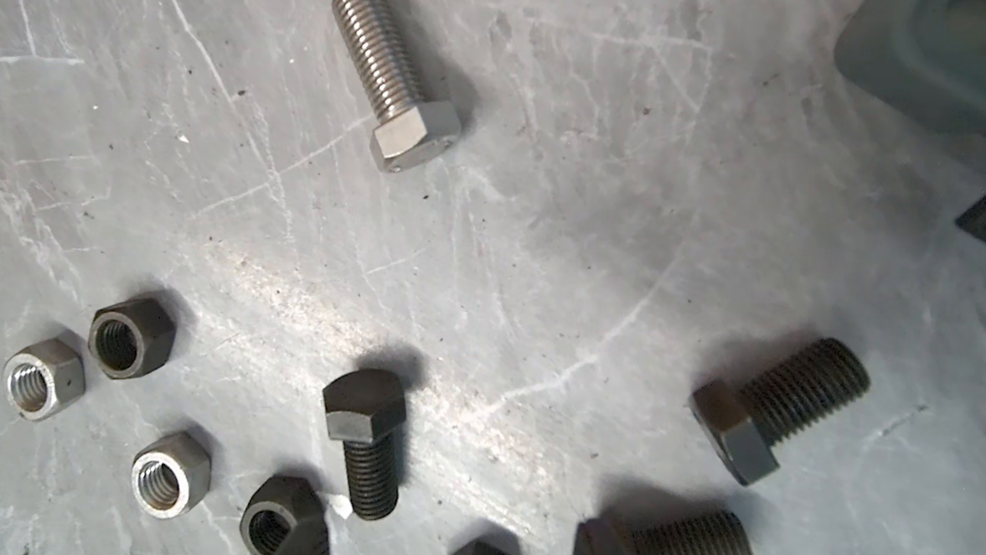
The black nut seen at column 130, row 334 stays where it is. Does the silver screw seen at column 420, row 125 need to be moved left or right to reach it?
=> left
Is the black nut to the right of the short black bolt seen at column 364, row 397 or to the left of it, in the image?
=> left
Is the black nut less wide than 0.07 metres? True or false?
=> true
